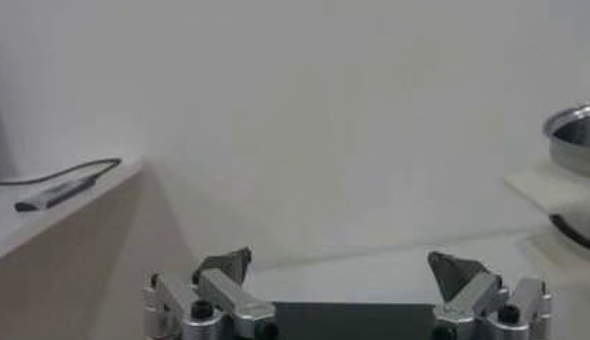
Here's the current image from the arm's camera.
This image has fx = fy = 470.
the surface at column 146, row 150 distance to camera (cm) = 72
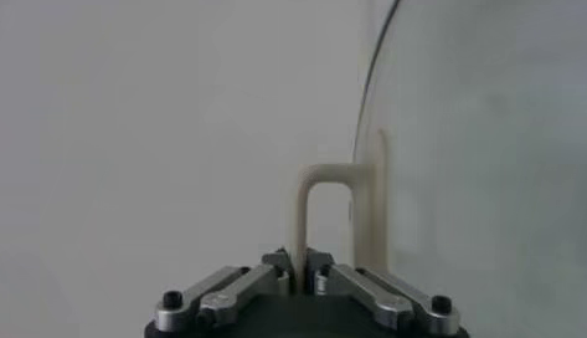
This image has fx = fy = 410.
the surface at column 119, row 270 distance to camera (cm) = 53
